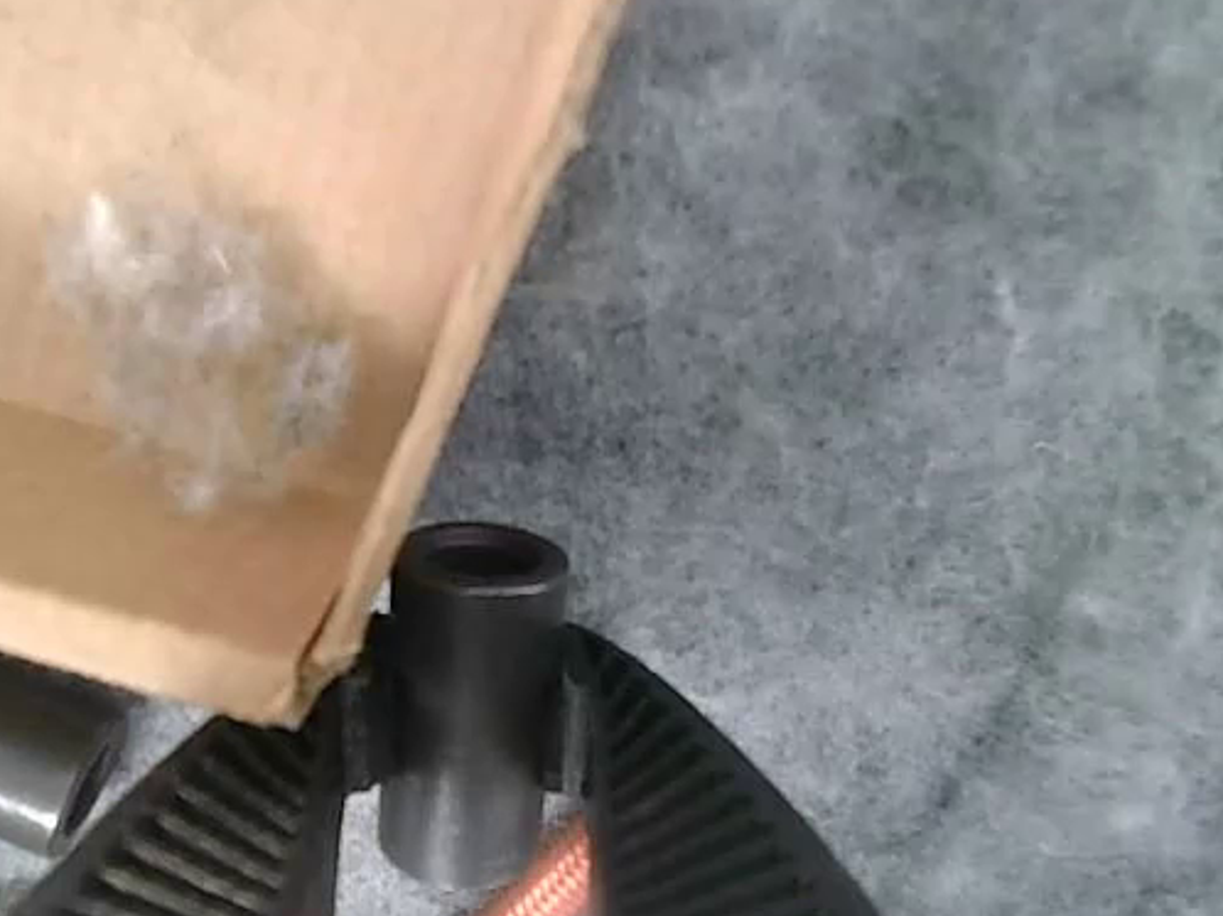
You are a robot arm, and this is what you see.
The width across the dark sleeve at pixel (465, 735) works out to 21 millimetres.
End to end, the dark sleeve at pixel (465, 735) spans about 39 millimetres.
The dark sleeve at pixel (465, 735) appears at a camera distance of 112 millimetres.
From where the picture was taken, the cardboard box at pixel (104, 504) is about 104 millimetres away.
